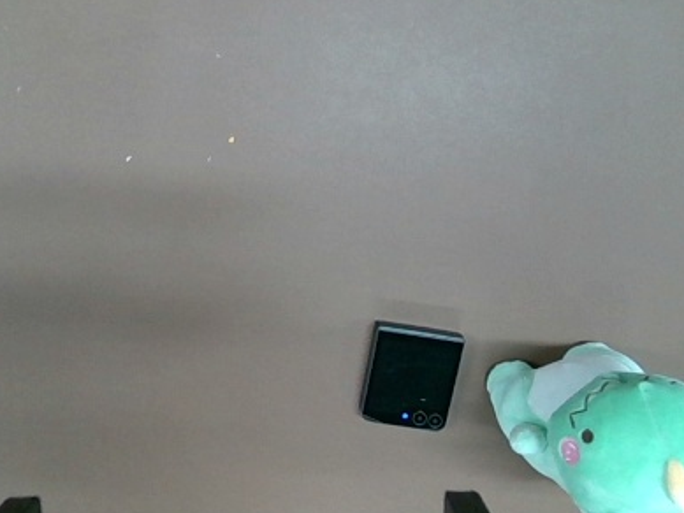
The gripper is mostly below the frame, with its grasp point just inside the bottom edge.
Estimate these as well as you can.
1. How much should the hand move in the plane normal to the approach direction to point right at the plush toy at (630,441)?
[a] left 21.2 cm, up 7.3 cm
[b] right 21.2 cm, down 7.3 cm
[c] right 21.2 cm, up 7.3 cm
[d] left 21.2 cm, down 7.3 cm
b
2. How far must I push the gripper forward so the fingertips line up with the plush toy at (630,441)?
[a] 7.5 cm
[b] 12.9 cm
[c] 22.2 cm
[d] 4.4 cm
c
